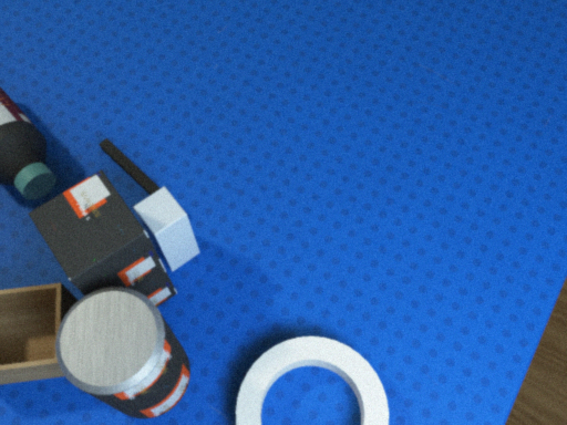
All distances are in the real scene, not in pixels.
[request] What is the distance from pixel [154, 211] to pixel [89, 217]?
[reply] approx. 6.4 cm
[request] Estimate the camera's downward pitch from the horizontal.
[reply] approx. 65°
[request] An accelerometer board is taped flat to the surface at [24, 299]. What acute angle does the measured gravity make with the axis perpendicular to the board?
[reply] approx. 90°
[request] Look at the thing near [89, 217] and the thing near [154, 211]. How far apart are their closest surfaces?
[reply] approx. 0.6 cm
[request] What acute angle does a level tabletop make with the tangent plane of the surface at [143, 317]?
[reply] approx. 0°
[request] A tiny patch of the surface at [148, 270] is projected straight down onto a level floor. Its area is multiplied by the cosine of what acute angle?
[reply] approx. 90°
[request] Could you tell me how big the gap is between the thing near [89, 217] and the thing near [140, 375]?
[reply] approx. 0.9 cm
